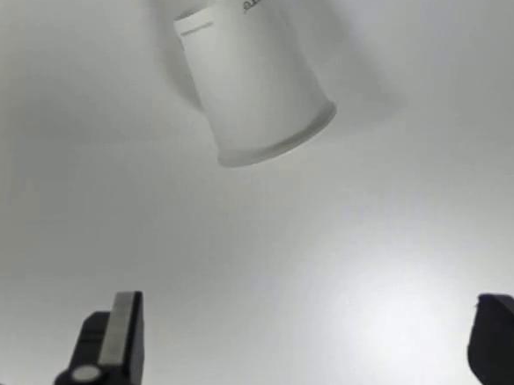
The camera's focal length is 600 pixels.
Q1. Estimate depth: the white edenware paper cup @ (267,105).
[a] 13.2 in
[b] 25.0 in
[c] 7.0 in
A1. [a] 13.2 in

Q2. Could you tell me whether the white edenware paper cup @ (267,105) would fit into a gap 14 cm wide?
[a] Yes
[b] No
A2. [a] Yes

